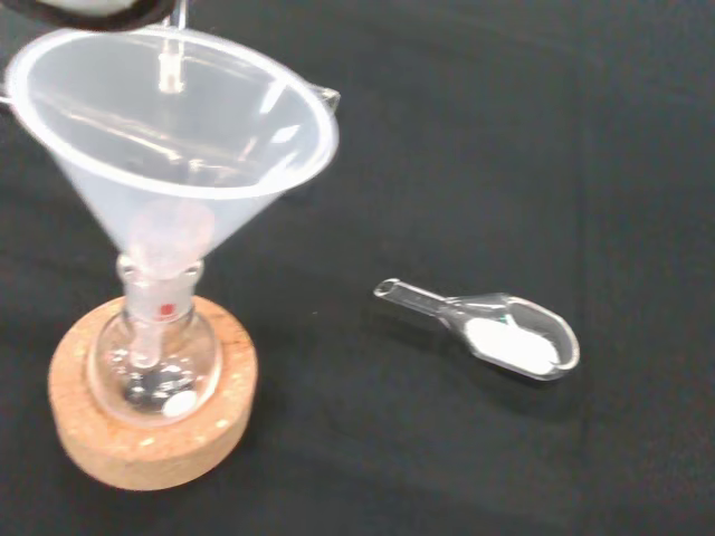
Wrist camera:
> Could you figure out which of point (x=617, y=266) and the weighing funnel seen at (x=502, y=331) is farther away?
point (x=617, y=266)
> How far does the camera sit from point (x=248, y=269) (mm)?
352 millimeters
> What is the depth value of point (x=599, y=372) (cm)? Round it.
36 centimeters
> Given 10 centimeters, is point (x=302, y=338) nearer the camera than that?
no
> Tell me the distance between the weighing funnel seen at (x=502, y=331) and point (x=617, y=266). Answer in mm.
120 millimeters
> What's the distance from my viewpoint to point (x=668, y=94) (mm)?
569 millimeters
